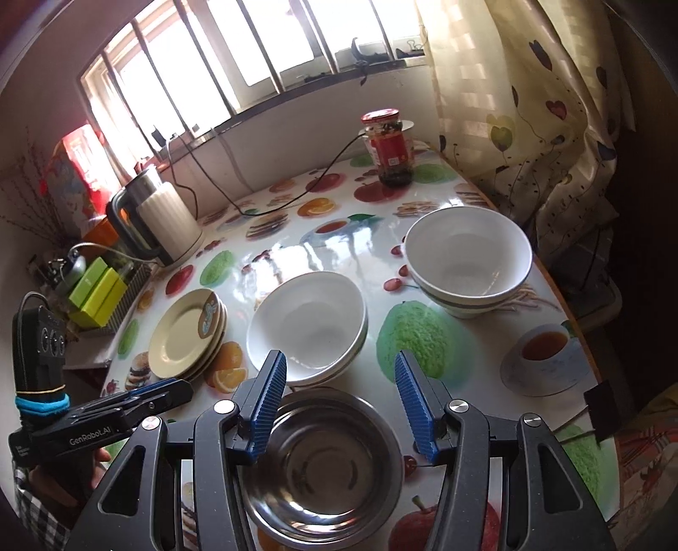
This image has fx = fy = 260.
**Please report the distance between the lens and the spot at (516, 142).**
0.341 meters

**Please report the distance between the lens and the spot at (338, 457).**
0.180 meters

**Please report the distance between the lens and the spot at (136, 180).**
0.398 meters

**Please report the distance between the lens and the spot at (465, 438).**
0.058 meters

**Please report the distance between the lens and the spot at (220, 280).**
0.414 meters

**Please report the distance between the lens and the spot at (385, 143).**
0.374 meters

